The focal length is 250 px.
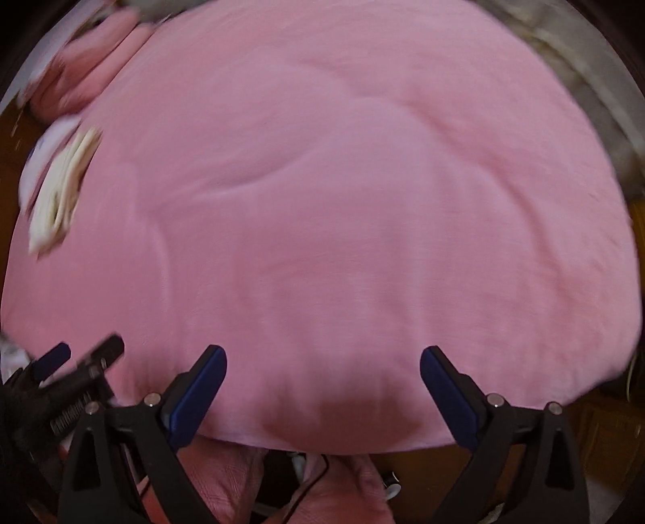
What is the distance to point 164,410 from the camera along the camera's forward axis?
6.2cm

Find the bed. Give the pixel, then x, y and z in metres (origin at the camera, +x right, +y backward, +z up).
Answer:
(343, 226), at (0.018, -0.213, 0.044)

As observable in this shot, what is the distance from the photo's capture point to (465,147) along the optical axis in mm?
212

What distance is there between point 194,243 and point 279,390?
165 mm

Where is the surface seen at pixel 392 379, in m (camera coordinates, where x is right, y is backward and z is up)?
(0.058, -0.189, -0.086)

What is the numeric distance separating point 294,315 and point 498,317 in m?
0.19

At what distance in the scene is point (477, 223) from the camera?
0.20 metres

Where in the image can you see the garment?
(61, 190)

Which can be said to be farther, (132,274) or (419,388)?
(132,274)

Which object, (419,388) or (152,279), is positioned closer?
(419,388)

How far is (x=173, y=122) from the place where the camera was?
269 millimetres

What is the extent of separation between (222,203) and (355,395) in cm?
22.1

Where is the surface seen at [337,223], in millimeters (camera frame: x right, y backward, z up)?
(13, -214, 46)

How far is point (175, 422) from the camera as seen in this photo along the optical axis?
0.06 m

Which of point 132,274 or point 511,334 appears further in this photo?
point 132,274

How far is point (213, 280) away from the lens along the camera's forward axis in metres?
0.21

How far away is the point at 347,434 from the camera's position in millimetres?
193

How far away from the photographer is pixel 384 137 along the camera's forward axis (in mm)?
224

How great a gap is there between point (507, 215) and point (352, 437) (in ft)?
0.87
